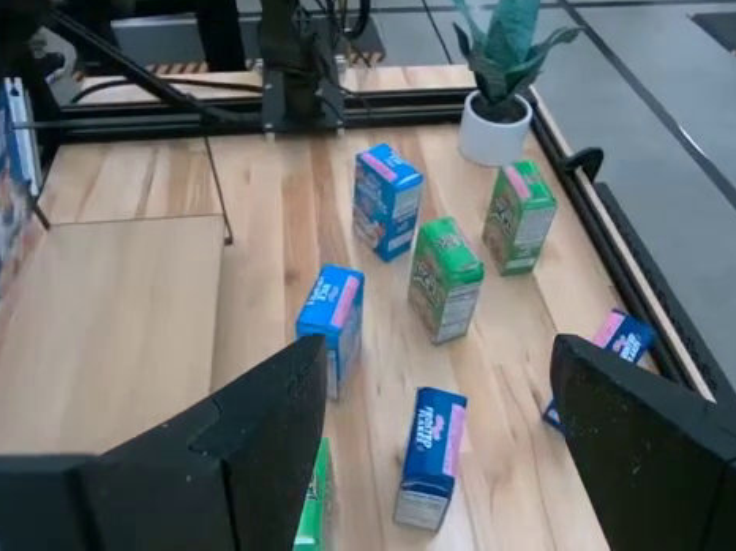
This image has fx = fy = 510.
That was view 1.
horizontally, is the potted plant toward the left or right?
right
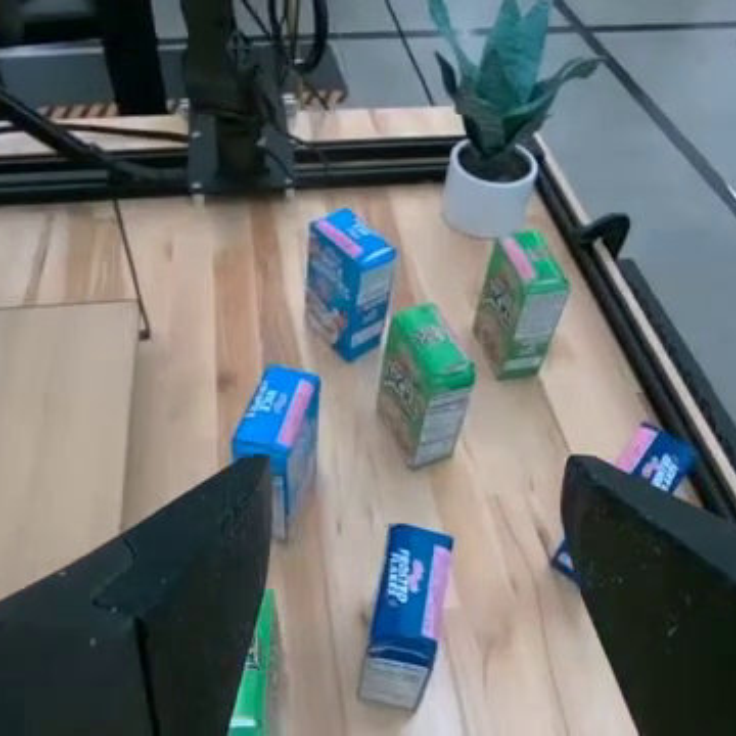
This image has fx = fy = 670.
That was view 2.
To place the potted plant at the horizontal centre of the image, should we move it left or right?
left
